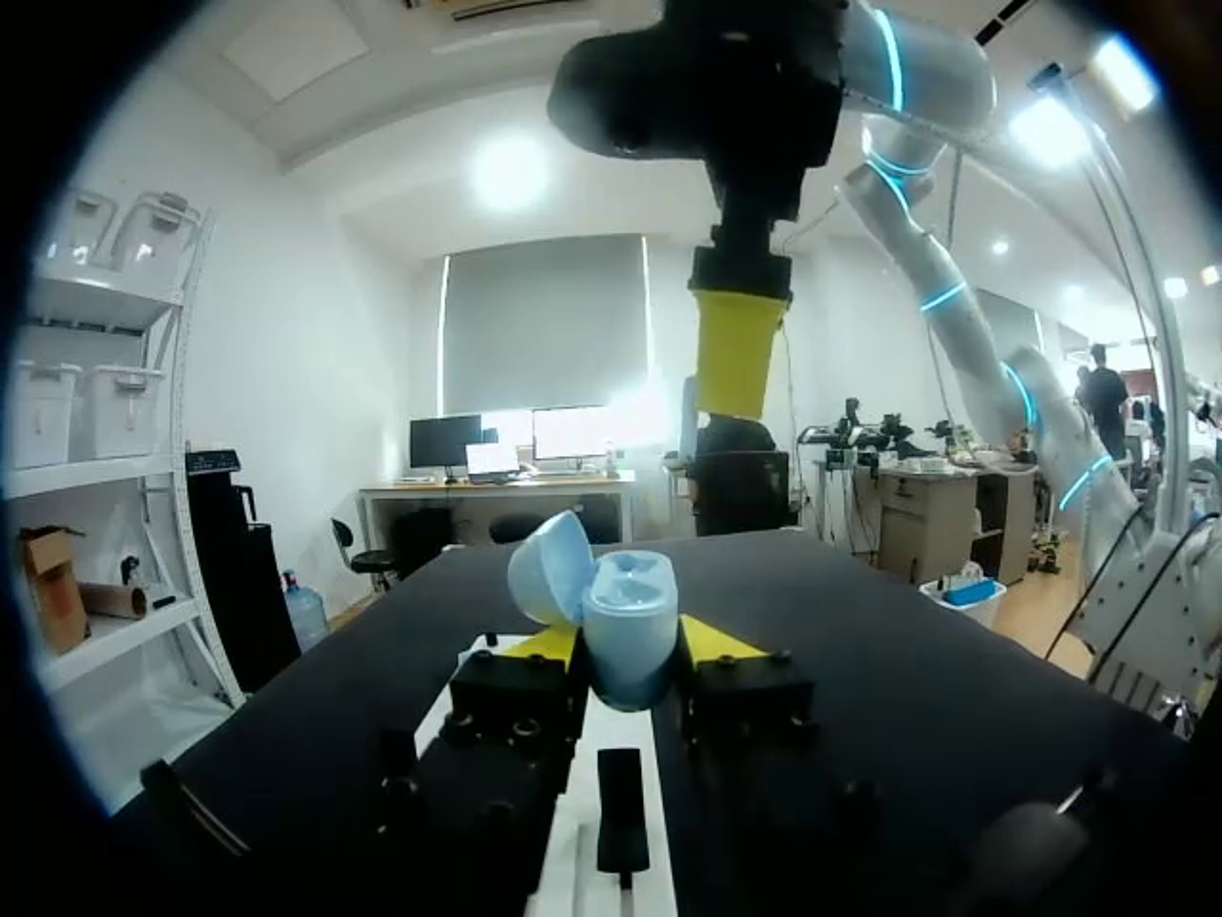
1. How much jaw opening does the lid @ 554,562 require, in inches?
1.0 inches
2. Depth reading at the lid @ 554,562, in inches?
4.2 inches
